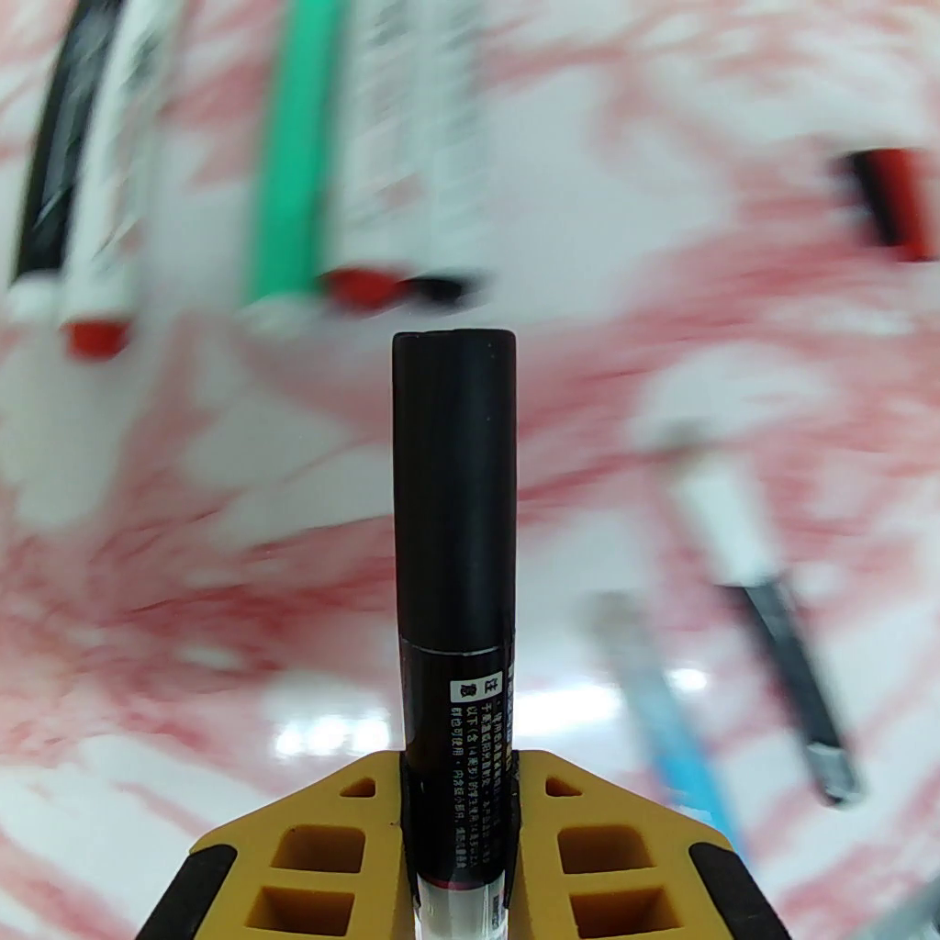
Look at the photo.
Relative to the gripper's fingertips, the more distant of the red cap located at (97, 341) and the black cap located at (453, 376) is the red cap.
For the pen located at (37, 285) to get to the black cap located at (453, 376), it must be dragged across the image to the right.
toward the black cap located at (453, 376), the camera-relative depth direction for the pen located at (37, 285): closer
